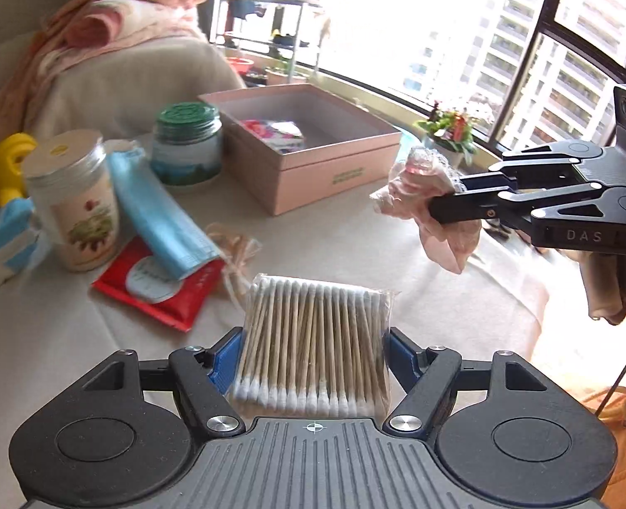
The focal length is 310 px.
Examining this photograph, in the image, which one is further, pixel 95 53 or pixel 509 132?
pixel 509 132

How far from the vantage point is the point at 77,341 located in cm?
17.1

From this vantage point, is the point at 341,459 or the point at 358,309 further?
the point at 358,309

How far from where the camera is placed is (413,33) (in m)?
1.67

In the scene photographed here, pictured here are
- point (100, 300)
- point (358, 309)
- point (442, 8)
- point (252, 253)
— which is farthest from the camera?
point (442, 8)

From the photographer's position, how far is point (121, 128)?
342 mm

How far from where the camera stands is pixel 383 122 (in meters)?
0.38

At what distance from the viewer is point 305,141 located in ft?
1.39

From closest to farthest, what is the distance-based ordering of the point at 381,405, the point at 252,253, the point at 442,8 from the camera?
the point at 381,405
the point at 252,253
the point at 442,8

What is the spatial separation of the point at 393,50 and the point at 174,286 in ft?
7.54

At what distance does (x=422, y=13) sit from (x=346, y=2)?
59.3 centimetres

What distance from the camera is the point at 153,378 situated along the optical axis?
78 millimetres

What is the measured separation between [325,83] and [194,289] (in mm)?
2304

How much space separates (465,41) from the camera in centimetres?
150.6

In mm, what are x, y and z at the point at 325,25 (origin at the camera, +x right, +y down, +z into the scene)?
(86, -1617, 1768)

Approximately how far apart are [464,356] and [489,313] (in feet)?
0.21

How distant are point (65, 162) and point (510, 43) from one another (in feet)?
7.29

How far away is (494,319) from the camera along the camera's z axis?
0.26m

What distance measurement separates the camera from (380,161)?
360 mm

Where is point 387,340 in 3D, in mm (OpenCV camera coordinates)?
(30, 35, 120)

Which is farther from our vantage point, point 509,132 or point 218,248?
point 509,132

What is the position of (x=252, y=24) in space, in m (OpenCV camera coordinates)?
(-0.529, -2.015, 2.145)

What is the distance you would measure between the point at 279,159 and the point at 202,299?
0.13 meters
